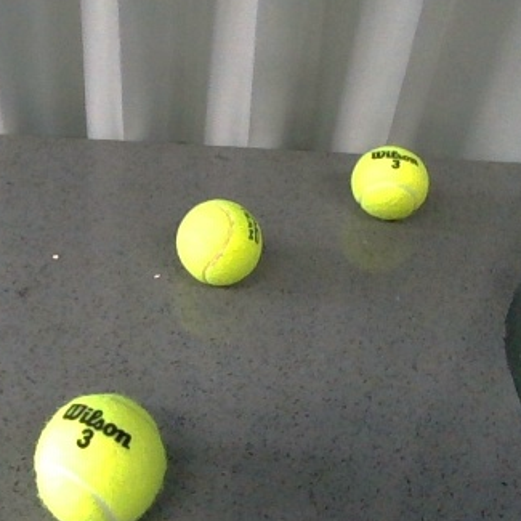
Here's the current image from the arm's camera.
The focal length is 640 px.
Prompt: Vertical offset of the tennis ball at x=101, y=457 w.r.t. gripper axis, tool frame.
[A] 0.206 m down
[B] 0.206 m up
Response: A

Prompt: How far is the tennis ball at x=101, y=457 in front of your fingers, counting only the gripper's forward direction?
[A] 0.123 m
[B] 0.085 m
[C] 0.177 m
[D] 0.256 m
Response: A

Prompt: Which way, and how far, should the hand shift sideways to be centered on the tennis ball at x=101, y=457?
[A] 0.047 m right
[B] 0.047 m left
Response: B

